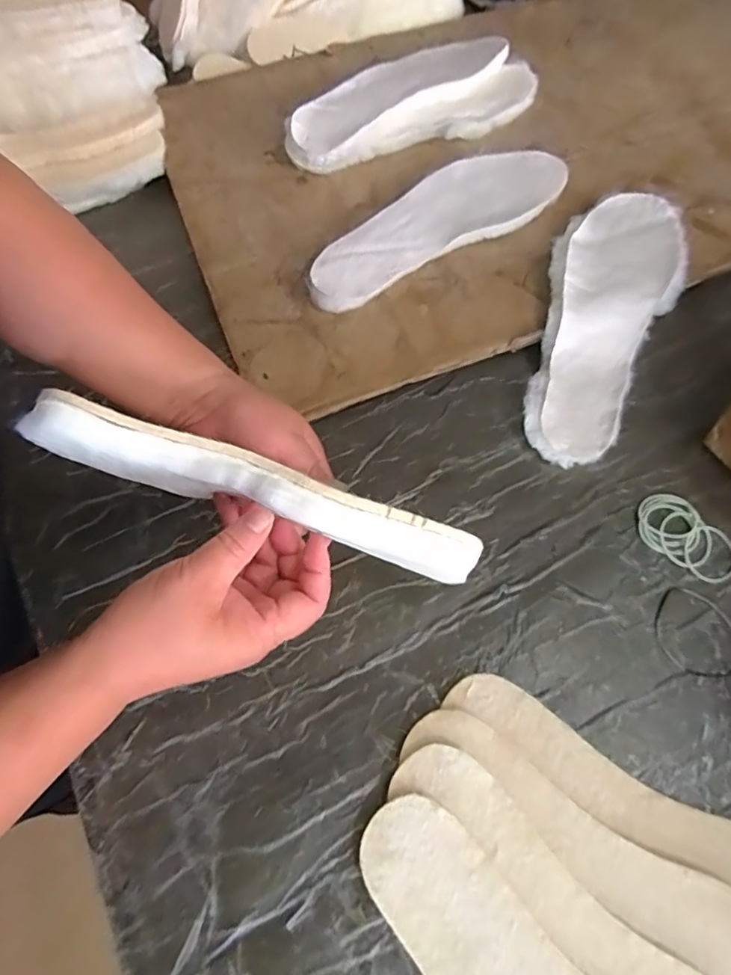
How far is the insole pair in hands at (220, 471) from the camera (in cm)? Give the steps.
Edges: (26, 413), (479, 560)
True size ≈ 28.6 cm
Apparent size = sqrt((479 - 26)^2 + (560 - 413)^2) = 476 px
Focal length ≈ 560 px
Distance = focal length * true size / apparent size = 560 * 28.6 / 476 = 33.6 cm
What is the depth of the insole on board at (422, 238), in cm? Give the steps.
Edges: (307, 284), (559, 158)
True size ≈ 27.7 cm
Apparent size = sqrt((559 - 307)^2 + (284 - 158)^2) = 282 px
Distance = focal length * true size / apparent size = 560 * 27.7 / 282 = 55.0 cm
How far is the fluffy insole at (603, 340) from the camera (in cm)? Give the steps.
Edges: (632, 192), (581, 465)
True size ≈ 24.6 cm
Apparent size = sqrt((632 - 581)^2 + (465 - 192)^2) = 278 px
Distance = focal length * true size / apparent size = 560 * 24.6 / 278 = 49.6 cm
